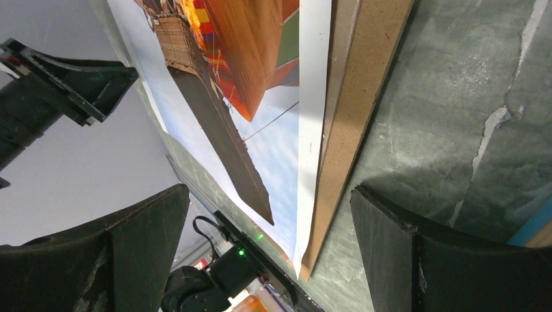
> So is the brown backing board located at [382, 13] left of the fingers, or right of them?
right
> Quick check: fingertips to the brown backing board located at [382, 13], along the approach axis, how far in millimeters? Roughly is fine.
9
